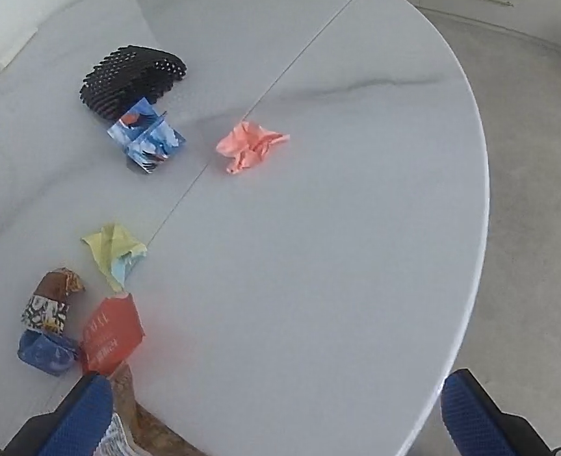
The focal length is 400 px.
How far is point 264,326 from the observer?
0.845 ft

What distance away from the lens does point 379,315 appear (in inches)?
9.71

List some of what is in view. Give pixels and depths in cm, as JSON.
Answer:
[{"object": "blue folded packet", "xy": [147, 140], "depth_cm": 35.3}, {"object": "blue wrapper", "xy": [47, 351], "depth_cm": 24.7}, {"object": "red wrapper", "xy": [112, 332], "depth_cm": 23.7}, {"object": "yellow crumpled paper", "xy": [116, 251], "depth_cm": 28.4}, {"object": "pink crumpled paper", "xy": [251, 145], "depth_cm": 32.8}, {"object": "brown patterned wrapper", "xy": [51, 306], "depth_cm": 27.6}]

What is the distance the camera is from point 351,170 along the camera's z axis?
316 mm

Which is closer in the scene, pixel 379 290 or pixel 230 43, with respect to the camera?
pixel 379 290

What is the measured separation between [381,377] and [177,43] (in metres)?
0.490

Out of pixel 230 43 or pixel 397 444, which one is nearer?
pixel 397 444

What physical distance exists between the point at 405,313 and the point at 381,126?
0.171 m

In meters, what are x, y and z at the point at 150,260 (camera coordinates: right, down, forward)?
(-0.103, 0.024, 0.306)

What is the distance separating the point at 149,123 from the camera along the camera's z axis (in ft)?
1.161

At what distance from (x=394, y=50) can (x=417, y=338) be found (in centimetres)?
31.5

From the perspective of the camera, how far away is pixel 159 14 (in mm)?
588

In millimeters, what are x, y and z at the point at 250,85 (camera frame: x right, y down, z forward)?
(-31, -151, 407)

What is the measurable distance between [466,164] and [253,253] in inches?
7.28

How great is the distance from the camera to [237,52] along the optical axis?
45.4 centimetres

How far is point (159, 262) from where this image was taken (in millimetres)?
303

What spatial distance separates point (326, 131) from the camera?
1.135 feet
